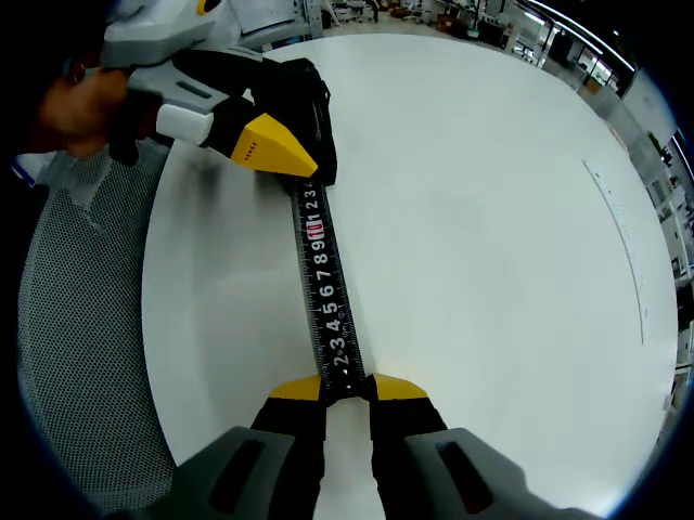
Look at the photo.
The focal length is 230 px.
Operator: Report the depth value at the blade near <325, 288>.
Robot: 126 mm
Operator: How long would a straight line from the blade near <325, 288> to point <424, 187> be?
Robot: 107 mm
Operator: Can you measure point <203, 264> to point <382, 262>?
Robot: 134 mm
